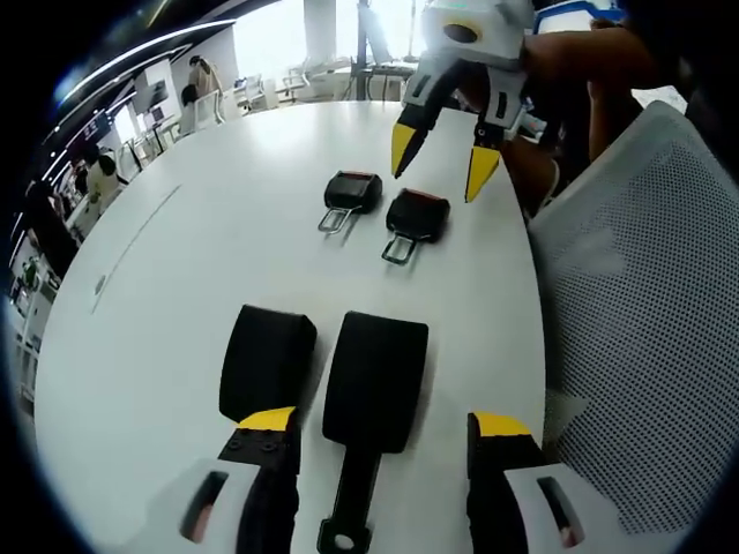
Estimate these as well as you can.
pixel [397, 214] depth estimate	0.196 m.
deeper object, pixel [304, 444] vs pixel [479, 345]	Pixel [479, 345].
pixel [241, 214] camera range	0.226 m.
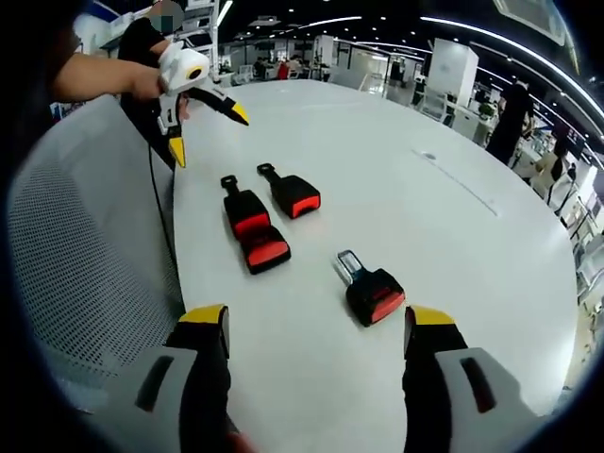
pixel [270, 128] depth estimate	0.529 m.
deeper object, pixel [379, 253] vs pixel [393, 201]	Pixel [393, 201].
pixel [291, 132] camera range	0.507 m.
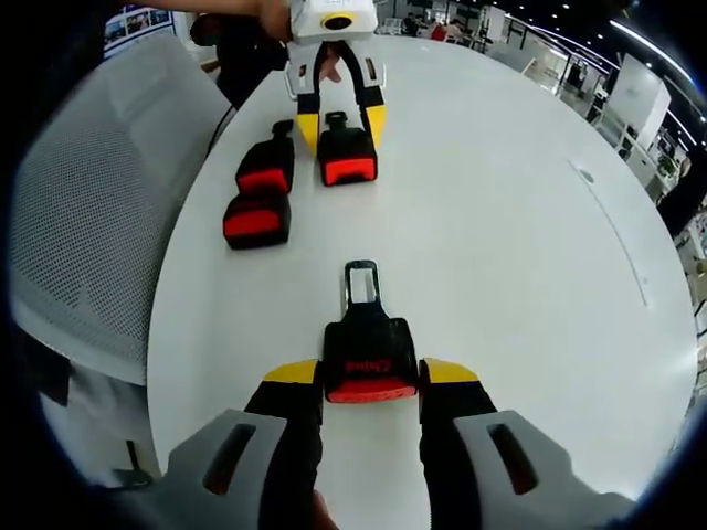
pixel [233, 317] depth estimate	0.144 m.
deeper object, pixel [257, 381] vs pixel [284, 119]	Pixel [284, 119].
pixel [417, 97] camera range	0.328 m.
